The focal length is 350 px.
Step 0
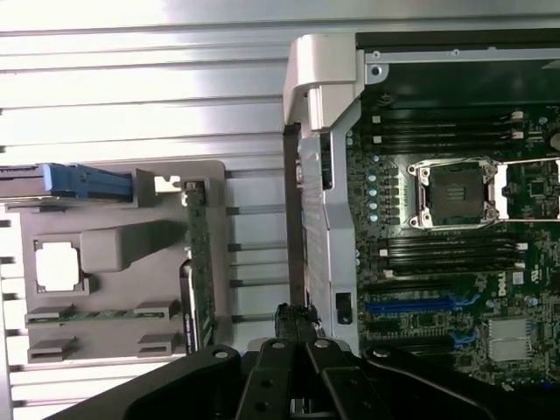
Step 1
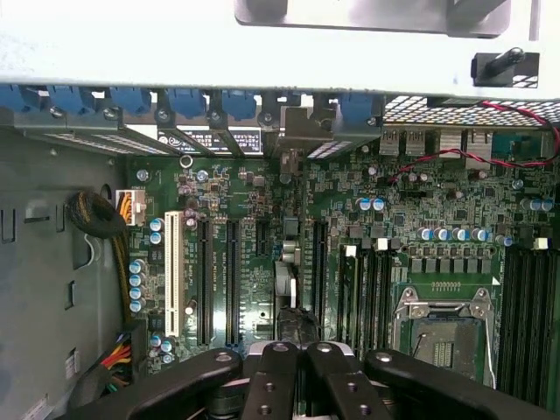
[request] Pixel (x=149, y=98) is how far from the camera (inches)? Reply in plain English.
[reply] The depth at pixel (x=149, y=98) is 5.0 inches.
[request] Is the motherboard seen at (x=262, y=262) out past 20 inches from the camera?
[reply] No.
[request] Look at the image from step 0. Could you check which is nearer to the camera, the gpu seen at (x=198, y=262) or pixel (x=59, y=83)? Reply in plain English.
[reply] Of the gpu seen at (x=198, y=262) and pixel (x=59, y=83), the lower depth value goes to the gpu seen at (x=198, y=262).
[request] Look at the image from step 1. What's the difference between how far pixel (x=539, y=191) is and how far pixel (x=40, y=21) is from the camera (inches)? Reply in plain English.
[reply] Behind pixel (x=40, y=21), at a greater camera distance, sits pixel (x=539, y=191), by 6.4 inches.
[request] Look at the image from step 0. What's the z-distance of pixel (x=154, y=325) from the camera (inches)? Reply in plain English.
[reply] Pixel (x=154, y=325) appears at a camera distance of 14.6 inches.
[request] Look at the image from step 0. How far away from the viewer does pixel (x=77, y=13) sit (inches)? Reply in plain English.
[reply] The z-distance from the camera to pixel (x=77, y=13) is 14.5 inches.
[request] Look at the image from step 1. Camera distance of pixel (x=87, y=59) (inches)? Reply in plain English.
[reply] In camera coordinates, pixel (x=87, y=59) has a depth of 3.6 inches.
